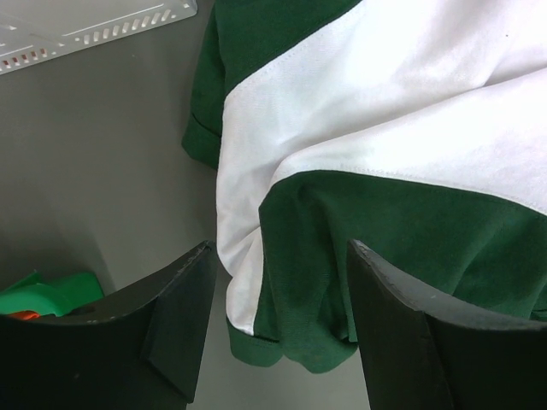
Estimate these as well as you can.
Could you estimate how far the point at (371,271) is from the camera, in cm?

10.5 cm

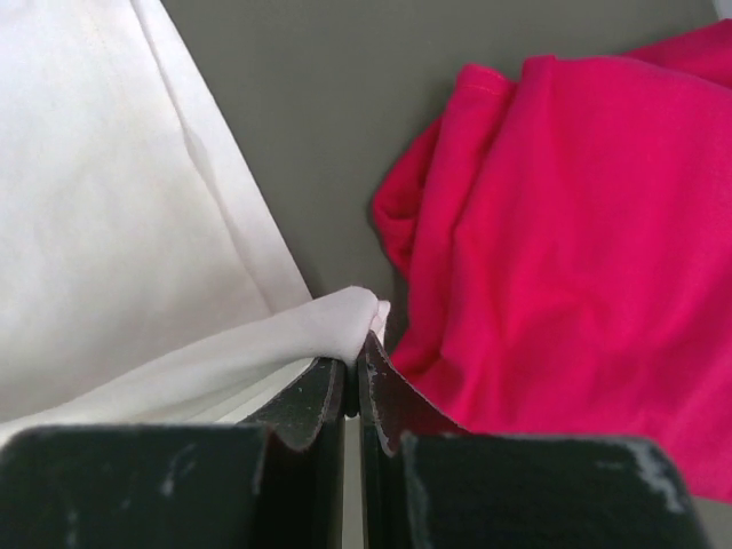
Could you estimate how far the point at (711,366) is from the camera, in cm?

20.4 cm

